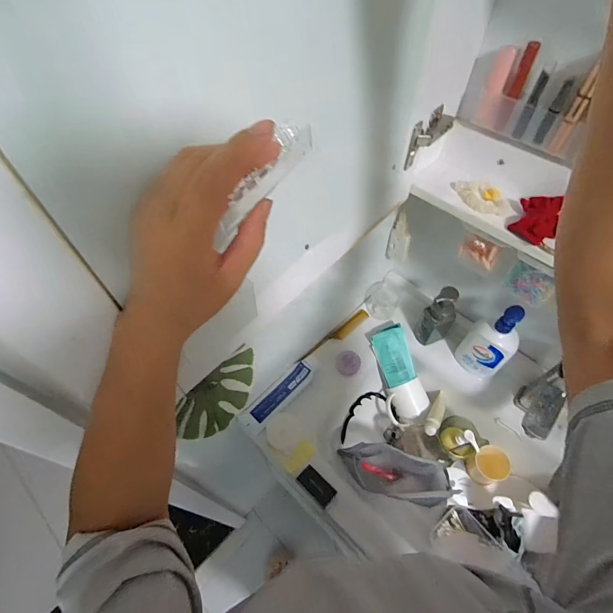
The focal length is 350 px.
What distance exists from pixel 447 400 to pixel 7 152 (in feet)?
2.728

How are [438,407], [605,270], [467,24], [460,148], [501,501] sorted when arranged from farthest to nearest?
1. [438,407]
2. [501,501]
3. [460,148]
4. [467,24]
5. [605,270]

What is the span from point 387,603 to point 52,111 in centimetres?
35.1

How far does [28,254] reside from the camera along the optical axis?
0.622 ft

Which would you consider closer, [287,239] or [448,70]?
[287,239]

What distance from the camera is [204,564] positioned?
4.370 feet

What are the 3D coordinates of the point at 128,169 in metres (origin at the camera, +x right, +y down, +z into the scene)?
(-0.091, -0.069, 0.186)

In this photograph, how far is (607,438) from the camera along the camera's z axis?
0.194m

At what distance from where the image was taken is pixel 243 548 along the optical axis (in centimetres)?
134.7

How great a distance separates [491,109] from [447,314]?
363 mm

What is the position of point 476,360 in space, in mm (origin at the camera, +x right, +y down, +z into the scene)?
(357, 114, 706)

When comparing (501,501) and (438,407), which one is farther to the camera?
(438,407)

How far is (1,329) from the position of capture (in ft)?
0.617

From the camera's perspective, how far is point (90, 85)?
160 mm

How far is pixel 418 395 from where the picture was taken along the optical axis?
2.529 feet

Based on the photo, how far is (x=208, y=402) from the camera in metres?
0.513

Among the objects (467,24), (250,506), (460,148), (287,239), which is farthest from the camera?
(250,506)

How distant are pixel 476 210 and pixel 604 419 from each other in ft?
1.242

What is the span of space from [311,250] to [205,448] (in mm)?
1196

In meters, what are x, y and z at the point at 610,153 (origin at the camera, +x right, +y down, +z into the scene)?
(0.155, -0.078, 0.174)

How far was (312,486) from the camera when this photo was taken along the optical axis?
60.4 centimetres

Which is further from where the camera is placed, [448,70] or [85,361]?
[448,70]

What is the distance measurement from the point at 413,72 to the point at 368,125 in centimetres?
8.6
